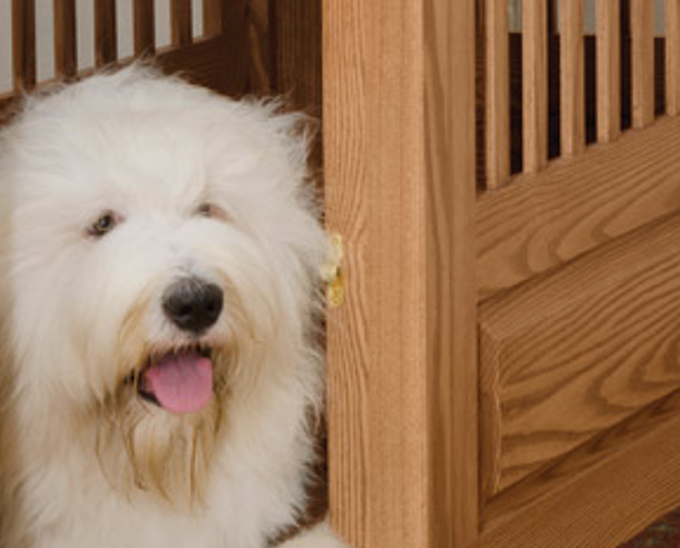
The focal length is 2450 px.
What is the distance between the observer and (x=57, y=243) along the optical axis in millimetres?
2473

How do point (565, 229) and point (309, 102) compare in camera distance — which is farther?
point (309, 102)

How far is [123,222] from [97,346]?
16cm

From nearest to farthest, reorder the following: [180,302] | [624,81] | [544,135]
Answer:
1. [180,302]
2. [544,135]
3. [624,81]

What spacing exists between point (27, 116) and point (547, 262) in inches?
23.5

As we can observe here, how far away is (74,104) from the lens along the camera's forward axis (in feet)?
8.51

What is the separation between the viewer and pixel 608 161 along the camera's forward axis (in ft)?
9.38

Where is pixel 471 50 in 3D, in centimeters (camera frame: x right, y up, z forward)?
(14, 23, 253)

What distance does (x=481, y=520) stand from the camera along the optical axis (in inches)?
105

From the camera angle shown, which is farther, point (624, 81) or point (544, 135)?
point (624, 81)

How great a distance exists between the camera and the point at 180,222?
2.45 m

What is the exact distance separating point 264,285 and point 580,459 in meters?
0.59

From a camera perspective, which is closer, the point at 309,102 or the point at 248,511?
the point at 248,511

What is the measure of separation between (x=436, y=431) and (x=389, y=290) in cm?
16

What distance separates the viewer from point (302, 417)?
2587 mm

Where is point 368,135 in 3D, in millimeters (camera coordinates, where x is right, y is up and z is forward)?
(28, 138, 2446)

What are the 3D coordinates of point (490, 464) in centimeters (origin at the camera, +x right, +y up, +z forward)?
(16, -21, 266)

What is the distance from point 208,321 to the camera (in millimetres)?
2370

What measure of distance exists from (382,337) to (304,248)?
0.14 meters

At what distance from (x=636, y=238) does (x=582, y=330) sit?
194 mm

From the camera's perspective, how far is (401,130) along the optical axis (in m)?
2.43

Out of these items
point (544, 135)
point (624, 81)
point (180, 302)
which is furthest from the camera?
point (624, 81)

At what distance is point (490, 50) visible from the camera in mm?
2585
